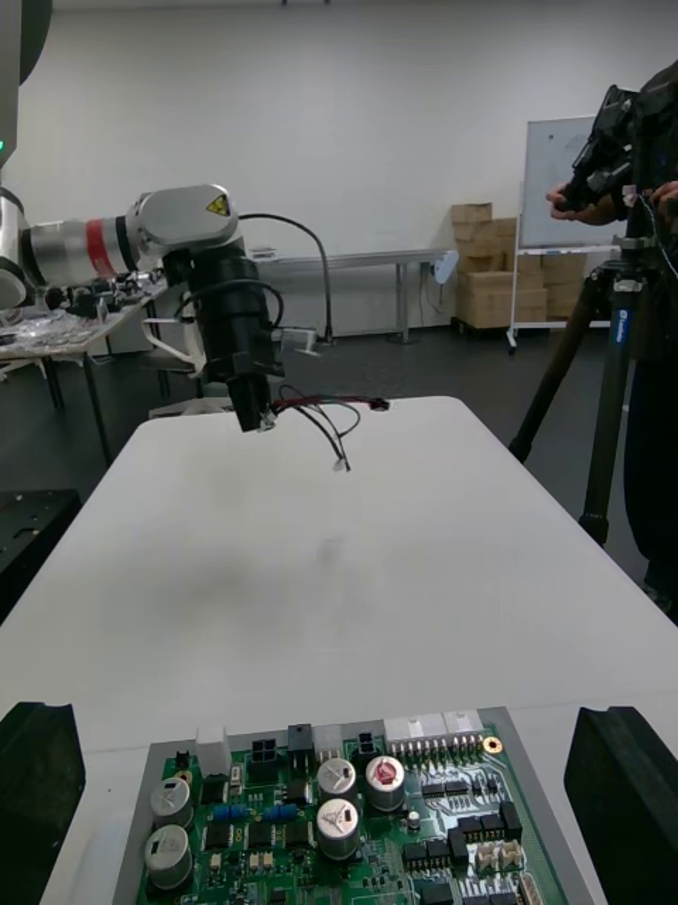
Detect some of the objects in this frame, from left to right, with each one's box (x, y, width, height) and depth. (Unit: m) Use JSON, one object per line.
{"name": "green circuit board", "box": [137, 725, 431, 180], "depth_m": 0.238}
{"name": "cardboard box", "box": [451, 202, 42, 23], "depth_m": 4.518}
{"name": "cardboard box", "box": [453, 221, 46, 21], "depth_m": 4.571}
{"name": "cardboard box", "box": [456, 253, 48, 21], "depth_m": 4.719}
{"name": "cardboard box", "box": [456, 290, 91, 39], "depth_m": 4.631}
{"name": "cardboard box", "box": [456, 238, 47, 19], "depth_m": 4.618}
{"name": "cardboard box", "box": [493, 218, 24, 21], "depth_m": 4.537}
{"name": "black tripod", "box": [509, 211, 146, 335], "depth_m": 0.991}
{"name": "whiteboard", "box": [520, 116, 99, 131], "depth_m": 4.106}

